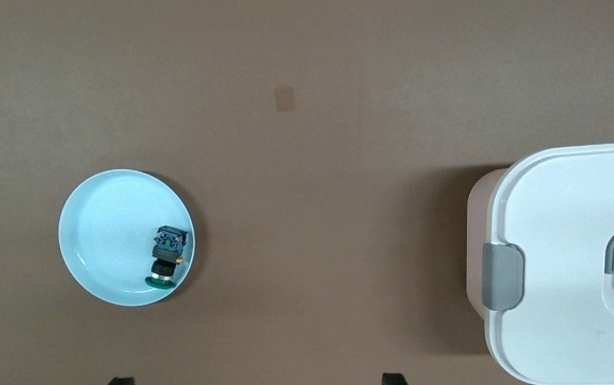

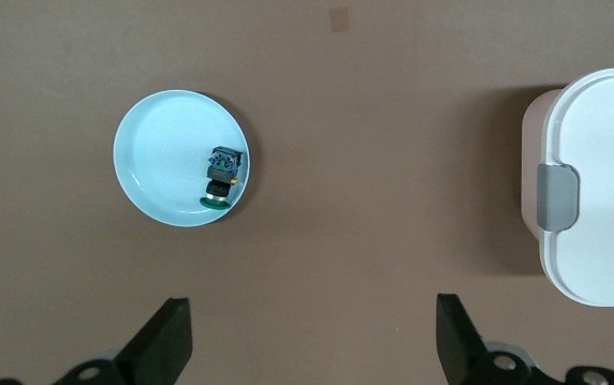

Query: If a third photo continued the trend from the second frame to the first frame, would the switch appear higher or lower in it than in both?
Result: lower
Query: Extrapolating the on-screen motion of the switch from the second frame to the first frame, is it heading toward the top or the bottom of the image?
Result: the bottom
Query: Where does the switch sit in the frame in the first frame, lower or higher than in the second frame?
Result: lower
